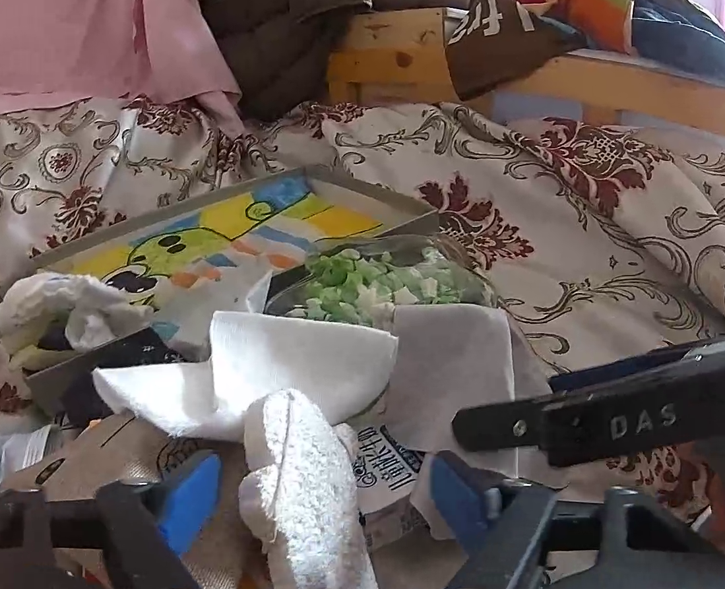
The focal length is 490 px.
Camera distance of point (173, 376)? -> Approx. 0.171 metres
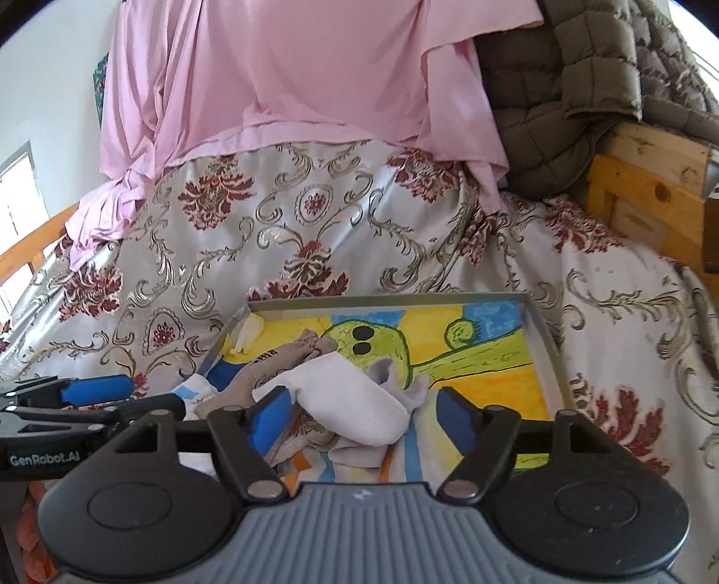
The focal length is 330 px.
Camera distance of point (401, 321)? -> Approx. 0.369 metres
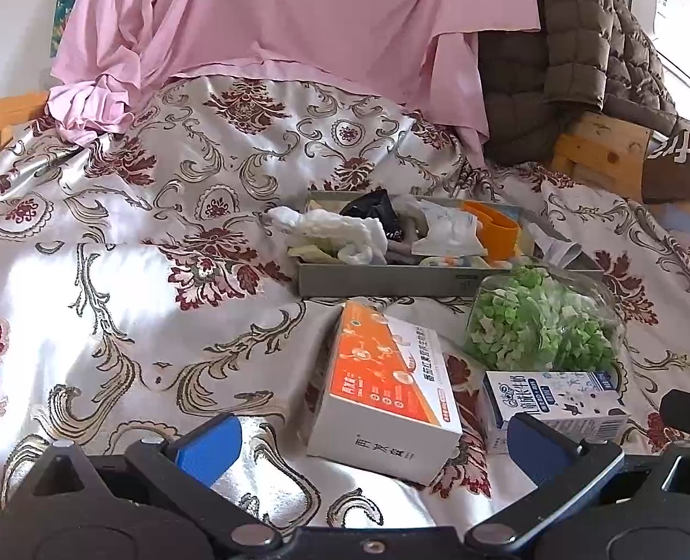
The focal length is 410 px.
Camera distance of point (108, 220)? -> Approx. 0.351 metres
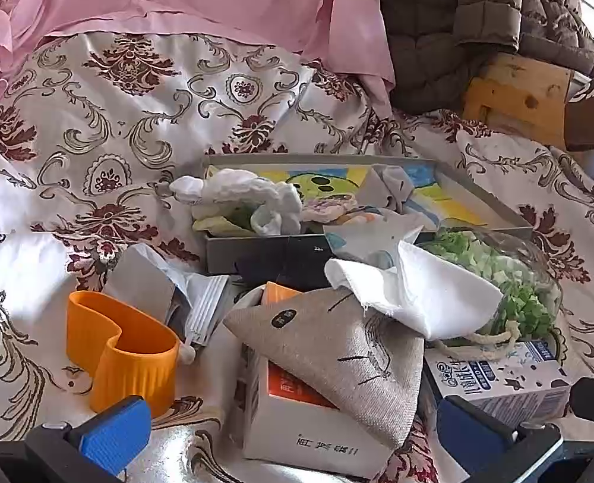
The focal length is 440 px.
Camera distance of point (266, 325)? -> Approx. 0.217 metres
